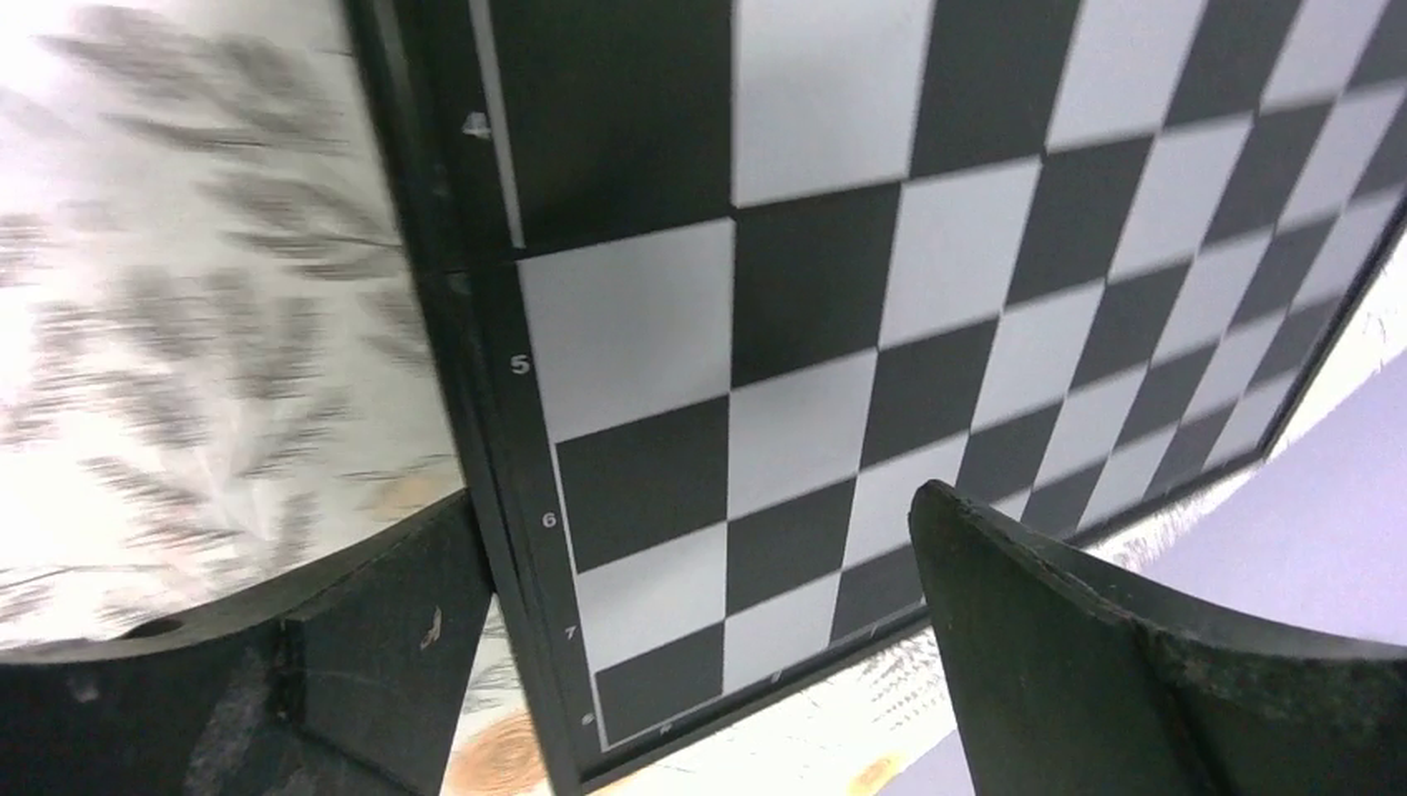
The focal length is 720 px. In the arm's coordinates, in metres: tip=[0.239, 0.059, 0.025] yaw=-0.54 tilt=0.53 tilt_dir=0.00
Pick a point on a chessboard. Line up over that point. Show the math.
Chessboard: pixel (959, 241)
Spot straight below the gripper: (674, 450)
Offset right in the picture ~ 0.073 m
Offset up in the picture ~ 0.036 m
Picture right, in the arm's axes = (cos(yaw), sin(yaw)) = (cos(-0.54), sin(-0.54)) = (0.858, -0.514)
Picture up, in the arm's axes = (-sin(yaw), cos(yaw)) = (0.514, 0.858)
Move = offset right * picture right + offset up * picture up = 0.073 * (0.858, -0.514) + 0.036 * (0.514, 0.858) = (0.081, -0.007) m
Goal = tip + move = (0.239, 0.059) + (0.081, -0.007) = (0.320, 0.052) m
Length of the move = sqrt(0.081**2 + (-0.007)**2) = 0.081 m
Lined up to begin with (within 0.02 m)? 0.081 >= 0.02, so no
